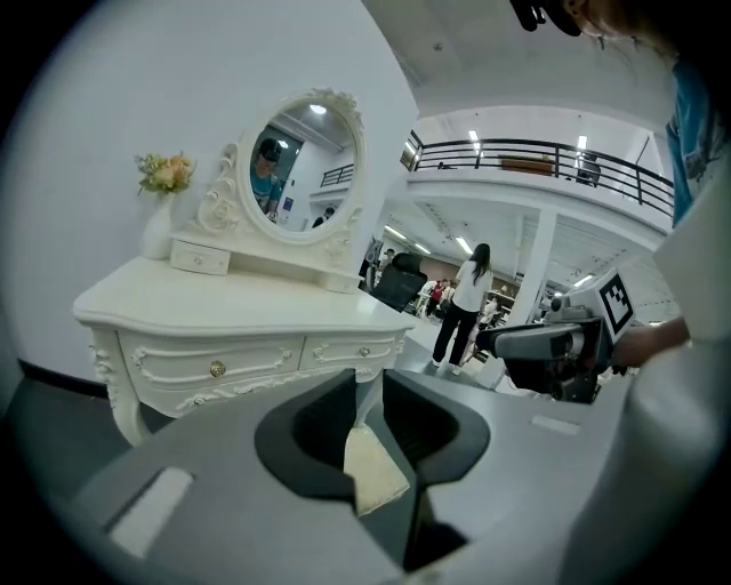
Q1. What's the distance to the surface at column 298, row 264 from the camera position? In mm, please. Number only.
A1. 600

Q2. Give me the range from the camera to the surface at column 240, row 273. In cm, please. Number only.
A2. 49.8

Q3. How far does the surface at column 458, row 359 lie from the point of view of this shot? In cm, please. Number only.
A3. 189.2

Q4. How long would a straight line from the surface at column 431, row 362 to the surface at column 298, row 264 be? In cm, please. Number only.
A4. 208.0

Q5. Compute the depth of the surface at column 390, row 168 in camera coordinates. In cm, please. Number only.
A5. 84.5

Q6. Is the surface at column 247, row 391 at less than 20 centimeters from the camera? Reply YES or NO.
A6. NO

